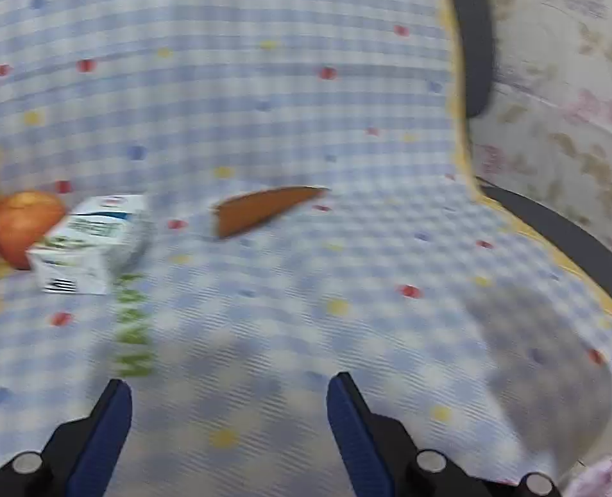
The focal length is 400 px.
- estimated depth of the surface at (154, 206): 0.368 meters
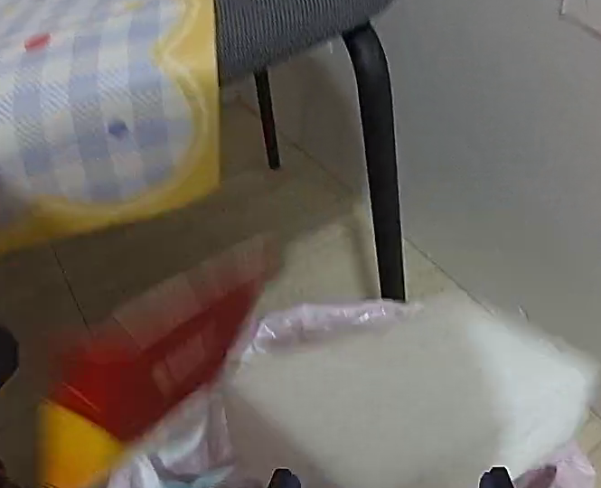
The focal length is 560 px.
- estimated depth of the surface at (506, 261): 0.623 meters
